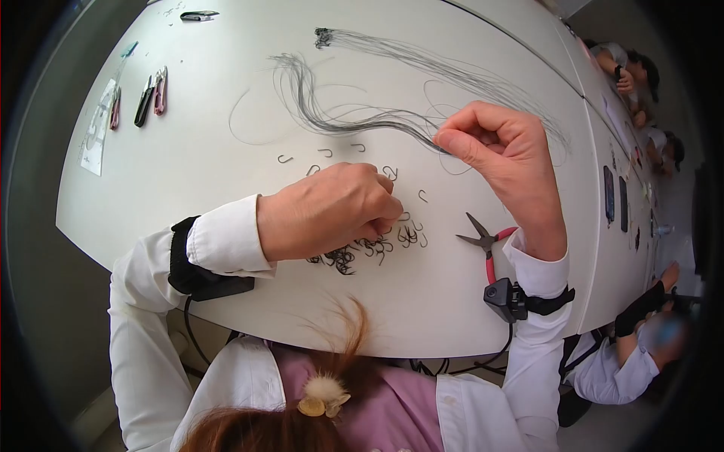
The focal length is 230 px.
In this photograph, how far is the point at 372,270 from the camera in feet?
0.76

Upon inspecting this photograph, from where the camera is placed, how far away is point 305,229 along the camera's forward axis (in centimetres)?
14.3

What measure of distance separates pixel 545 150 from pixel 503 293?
0.15 m

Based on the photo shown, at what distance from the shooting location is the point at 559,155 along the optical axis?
0.926 feet

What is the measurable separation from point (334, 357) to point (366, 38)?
385 millimetres

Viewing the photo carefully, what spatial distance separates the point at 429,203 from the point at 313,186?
13.8 cm

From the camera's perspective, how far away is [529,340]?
8.14 inches

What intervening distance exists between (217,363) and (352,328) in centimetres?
14.5

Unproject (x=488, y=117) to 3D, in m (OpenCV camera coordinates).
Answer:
(0.086, -0.068, 0.124)

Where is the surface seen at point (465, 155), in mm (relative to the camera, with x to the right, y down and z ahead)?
(72, -45, 139)

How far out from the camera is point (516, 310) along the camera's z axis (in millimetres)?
190

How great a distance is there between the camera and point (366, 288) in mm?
230

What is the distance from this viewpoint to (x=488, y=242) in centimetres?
24.4

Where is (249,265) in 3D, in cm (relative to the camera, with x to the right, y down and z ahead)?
(-7.2, 2.9, 14.0)

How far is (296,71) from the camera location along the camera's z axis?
227 mm

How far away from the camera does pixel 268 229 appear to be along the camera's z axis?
0.14 meters

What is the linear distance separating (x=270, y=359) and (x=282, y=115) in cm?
25.7
